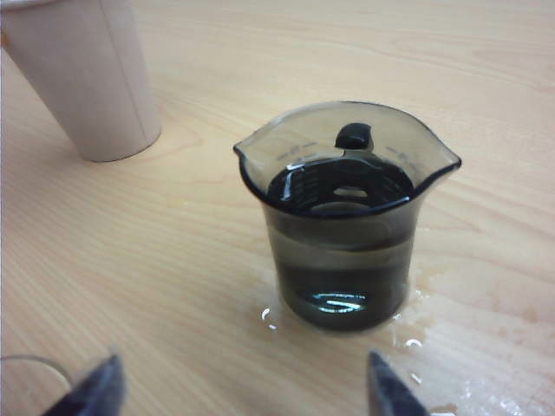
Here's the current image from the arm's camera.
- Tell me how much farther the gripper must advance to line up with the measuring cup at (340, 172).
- ~6.6 centimetres
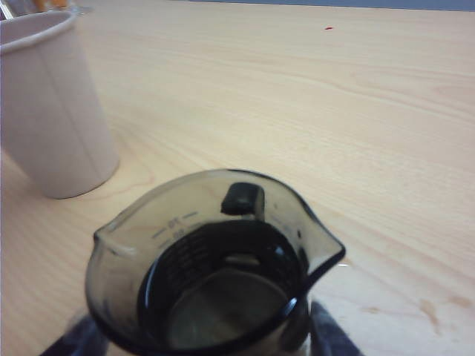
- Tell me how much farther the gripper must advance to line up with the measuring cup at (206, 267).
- ~3.9 centimetres
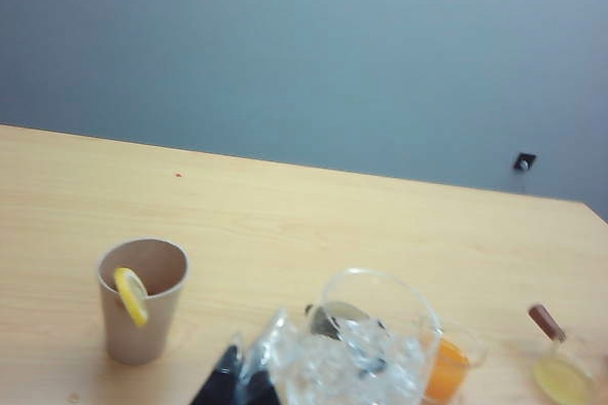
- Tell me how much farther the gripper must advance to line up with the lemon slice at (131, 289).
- ~19.7 centimetres
